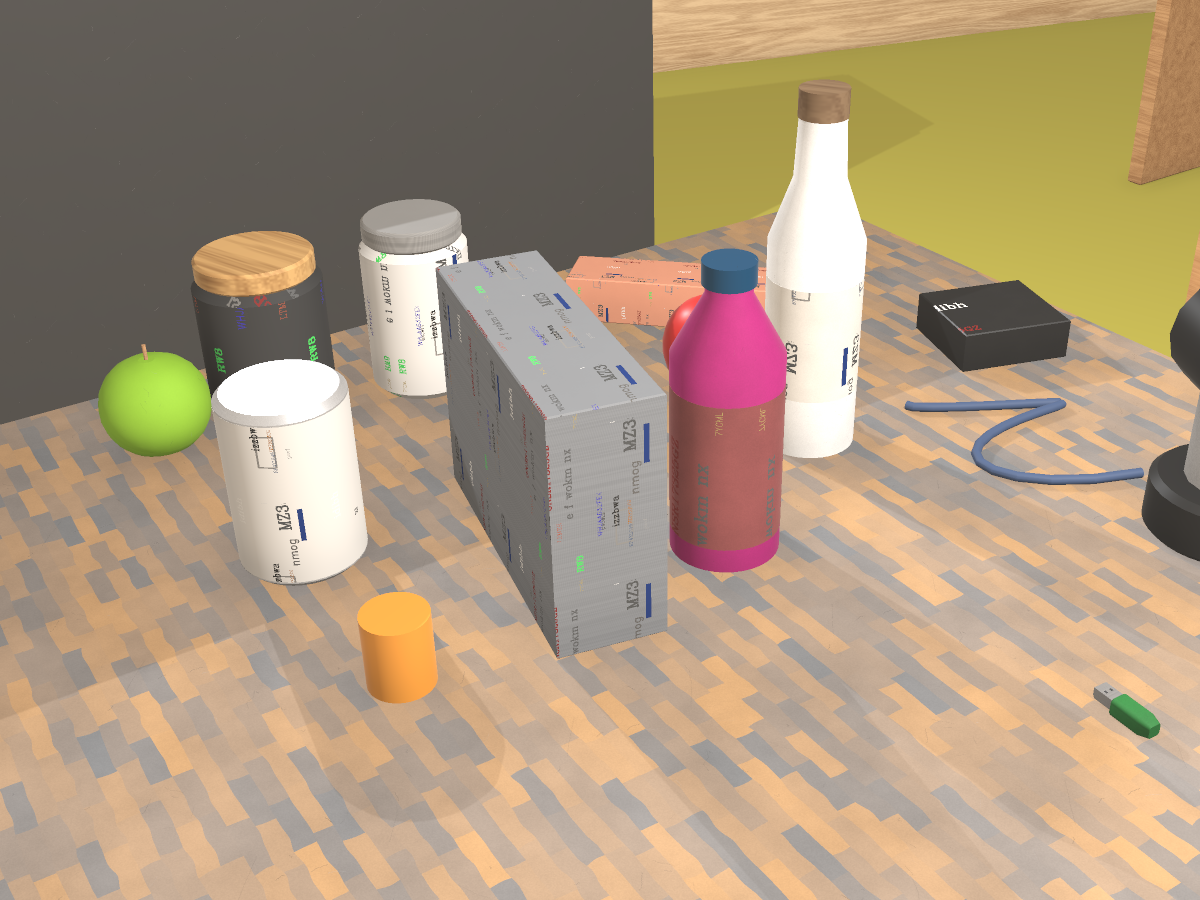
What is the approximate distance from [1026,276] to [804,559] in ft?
6.832

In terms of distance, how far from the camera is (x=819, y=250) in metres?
0.855

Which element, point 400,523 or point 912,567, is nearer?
point 912,567

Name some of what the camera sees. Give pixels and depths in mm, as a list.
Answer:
- box (557, 450): 694 mm
- cylinder (398, 647): 712 mm

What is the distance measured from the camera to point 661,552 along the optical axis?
0.747 m

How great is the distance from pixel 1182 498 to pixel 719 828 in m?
0.346

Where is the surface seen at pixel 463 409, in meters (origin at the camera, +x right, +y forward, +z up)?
(-0.080, 0.849, 0.024)

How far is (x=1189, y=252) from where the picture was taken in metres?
2.830

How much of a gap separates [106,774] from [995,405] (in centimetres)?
60.1

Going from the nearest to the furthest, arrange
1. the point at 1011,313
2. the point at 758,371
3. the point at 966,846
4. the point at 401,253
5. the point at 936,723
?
the point at 966,846
the point at 936,723
the point at 758,371
the point at 401,253
the point at 1011,313

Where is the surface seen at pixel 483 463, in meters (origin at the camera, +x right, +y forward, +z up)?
(-0.067, 0.828, -0.008)

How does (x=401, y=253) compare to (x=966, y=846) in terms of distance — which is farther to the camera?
(x=401, y=253)

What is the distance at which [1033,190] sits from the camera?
3.143 meters

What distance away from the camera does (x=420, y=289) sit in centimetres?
96.1

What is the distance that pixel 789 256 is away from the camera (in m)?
0.863

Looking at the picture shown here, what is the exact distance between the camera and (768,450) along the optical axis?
788mm

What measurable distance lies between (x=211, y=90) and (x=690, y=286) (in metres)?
0.488

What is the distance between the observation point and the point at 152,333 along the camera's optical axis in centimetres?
133.1
